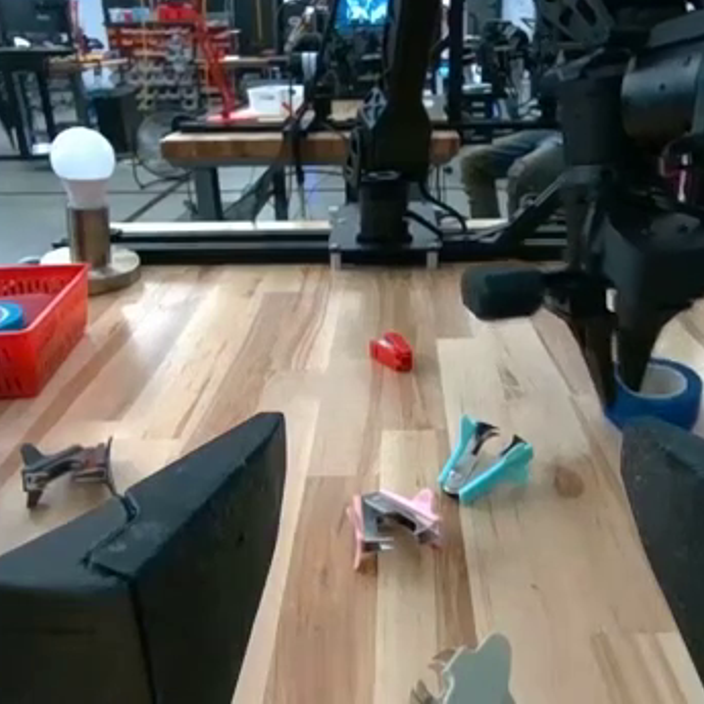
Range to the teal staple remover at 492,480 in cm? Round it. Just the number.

37

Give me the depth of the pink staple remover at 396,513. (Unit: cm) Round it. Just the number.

34

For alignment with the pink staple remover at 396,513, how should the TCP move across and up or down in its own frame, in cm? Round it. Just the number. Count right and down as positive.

-1, +14

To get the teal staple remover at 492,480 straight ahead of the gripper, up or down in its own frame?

down

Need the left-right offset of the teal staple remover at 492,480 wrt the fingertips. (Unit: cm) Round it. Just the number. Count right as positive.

+4

